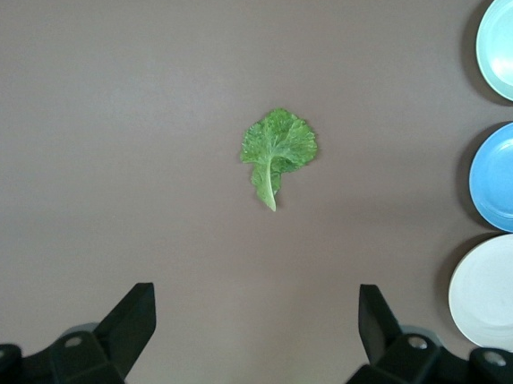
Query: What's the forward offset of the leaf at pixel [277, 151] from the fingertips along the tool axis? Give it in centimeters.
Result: 43.5 cm
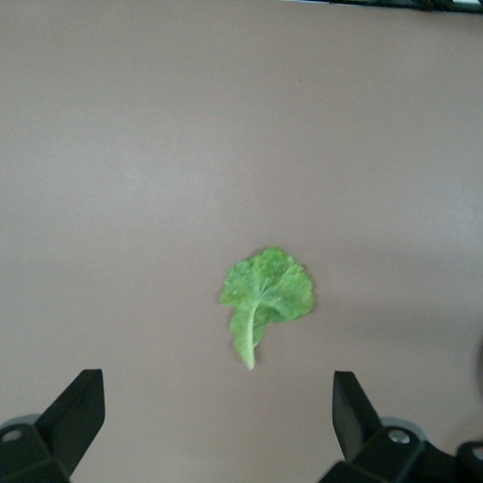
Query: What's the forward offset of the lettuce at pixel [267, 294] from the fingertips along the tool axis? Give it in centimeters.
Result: 38.8 cm
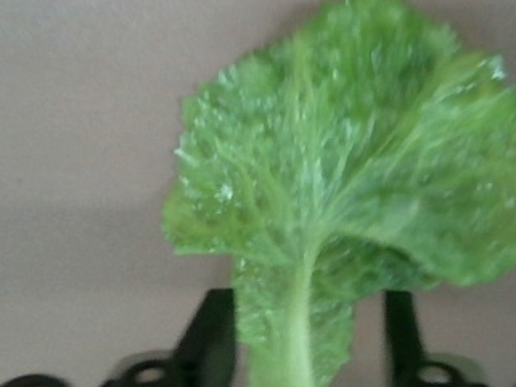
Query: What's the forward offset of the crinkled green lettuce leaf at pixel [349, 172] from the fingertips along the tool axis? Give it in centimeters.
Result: 4.3 cm
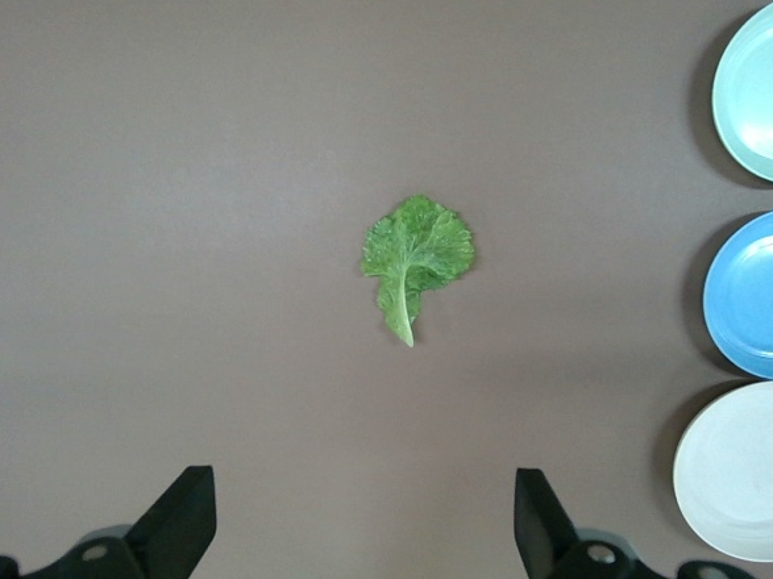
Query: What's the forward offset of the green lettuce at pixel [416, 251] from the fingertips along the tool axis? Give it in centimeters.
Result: 43.6 cm
